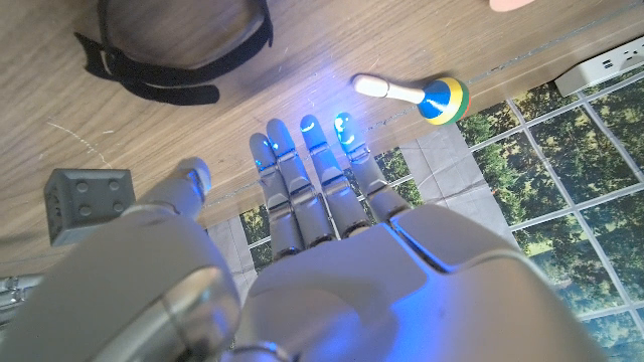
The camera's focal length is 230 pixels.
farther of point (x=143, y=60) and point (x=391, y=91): point (x=391, y=91)
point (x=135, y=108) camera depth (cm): 16.6
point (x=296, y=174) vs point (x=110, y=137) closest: point (x=296, y=174)
